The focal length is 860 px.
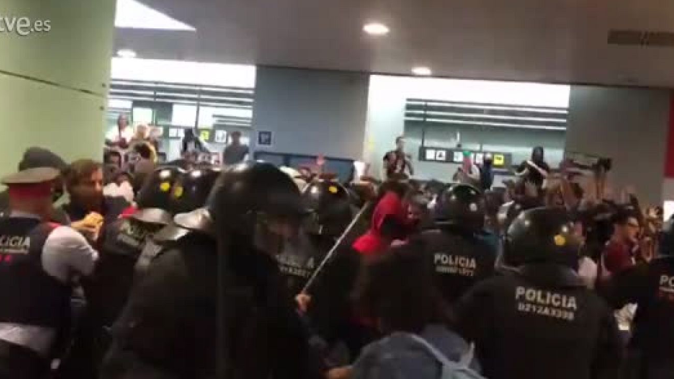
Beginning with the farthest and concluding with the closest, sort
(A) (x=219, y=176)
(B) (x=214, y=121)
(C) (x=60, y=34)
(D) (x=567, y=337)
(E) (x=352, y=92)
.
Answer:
(B) (x=214, y=121) > (E) (x=352, y=92) > (C) (x=60, y=34) > (D) (x=567, y=337) > (A) (x=219, y=176)

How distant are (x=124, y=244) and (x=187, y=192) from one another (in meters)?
0.51

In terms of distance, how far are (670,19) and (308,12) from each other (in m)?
3.67

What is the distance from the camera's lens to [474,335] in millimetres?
3416

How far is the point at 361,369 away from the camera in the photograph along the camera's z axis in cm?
262

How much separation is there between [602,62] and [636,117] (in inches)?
112

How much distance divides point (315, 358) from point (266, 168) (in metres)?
0.55

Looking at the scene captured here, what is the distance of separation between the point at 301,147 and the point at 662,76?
5.94 m

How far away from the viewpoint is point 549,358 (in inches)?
131

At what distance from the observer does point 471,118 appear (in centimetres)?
1737

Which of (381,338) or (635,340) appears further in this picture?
(635,340)

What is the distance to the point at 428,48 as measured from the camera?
1105cm

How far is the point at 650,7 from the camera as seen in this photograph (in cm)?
776

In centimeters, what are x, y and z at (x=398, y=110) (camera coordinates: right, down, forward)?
(115, -147, 1591)

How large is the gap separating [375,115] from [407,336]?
507 inches

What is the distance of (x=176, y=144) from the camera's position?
18.7 meters

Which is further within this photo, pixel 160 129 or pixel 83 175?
pixel 160 129

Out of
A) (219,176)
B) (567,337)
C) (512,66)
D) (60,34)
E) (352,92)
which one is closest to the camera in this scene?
(219,176)

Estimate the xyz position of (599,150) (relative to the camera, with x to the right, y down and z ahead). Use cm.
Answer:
(424, -63, 1381)

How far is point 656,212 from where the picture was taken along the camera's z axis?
10714 mm

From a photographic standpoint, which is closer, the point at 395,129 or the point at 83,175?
the point at 83,175

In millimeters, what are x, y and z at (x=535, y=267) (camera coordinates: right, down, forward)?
(798, 316, 3442)

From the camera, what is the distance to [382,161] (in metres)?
15.1
